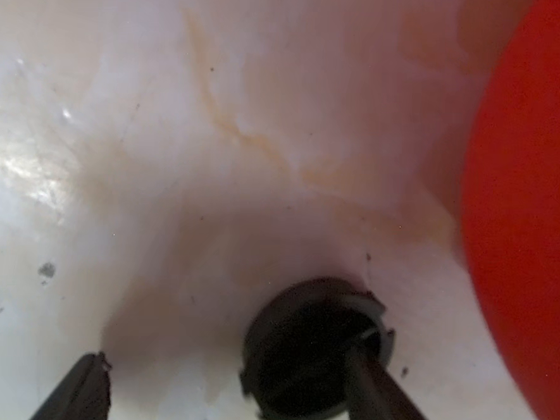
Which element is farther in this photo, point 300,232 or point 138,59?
point 300,232

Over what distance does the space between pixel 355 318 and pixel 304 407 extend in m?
0.024

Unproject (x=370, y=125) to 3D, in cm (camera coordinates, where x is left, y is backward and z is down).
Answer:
(-1.9, -9.4, -1.8)

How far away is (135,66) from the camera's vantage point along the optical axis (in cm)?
7.9

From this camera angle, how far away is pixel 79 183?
0.280 ft

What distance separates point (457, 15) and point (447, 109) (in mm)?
19

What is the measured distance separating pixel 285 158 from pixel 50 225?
52 mm

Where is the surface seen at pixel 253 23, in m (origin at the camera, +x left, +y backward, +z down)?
(0.006, -0.081, -0.035)

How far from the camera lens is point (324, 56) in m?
0.087

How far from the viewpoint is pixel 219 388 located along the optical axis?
110 millimetres

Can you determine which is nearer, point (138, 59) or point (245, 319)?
point (138, 59)

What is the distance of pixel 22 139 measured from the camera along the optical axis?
8.0 cm

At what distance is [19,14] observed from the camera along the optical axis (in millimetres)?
71

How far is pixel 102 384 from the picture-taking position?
0.093 meters

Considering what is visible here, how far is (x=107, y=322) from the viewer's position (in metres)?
0.098

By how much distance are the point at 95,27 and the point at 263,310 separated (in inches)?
2.72

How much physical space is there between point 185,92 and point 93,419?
6.4cm

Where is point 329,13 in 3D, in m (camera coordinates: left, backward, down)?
(-0.010, -0.084, -0.038)

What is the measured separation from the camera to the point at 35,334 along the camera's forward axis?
0.314ft

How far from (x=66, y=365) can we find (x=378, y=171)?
8.3cm
